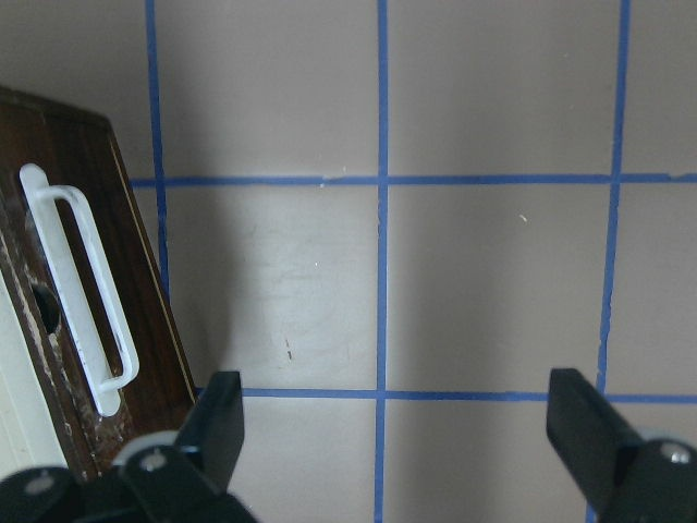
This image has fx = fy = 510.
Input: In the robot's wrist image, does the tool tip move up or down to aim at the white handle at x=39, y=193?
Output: up
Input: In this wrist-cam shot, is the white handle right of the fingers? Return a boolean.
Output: false
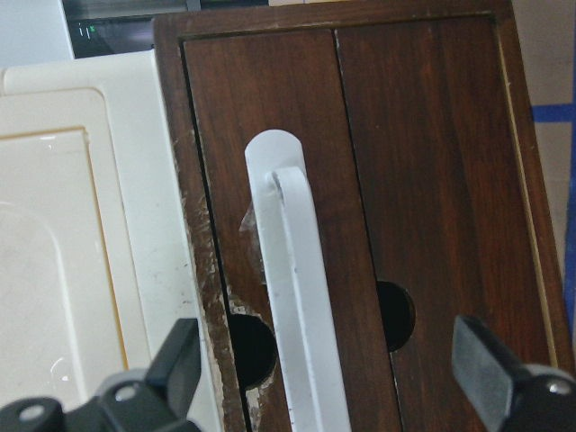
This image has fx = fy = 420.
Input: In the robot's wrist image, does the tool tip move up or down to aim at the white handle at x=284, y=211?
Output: up
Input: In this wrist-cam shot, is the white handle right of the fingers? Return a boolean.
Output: false
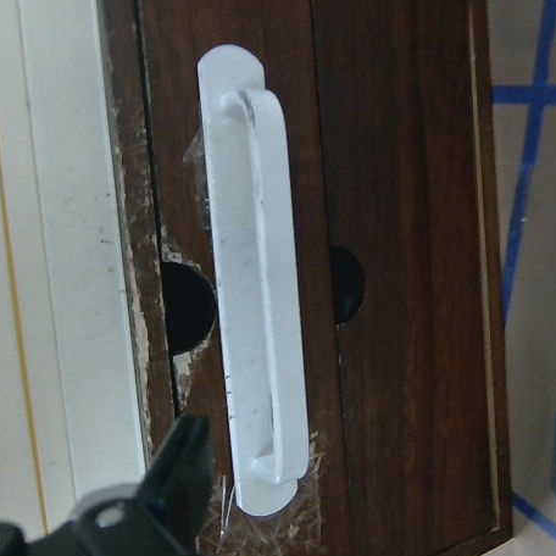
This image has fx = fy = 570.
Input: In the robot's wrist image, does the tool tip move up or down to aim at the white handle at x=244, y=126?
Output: up
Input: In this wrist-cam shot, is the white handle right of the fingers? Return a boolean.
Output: false
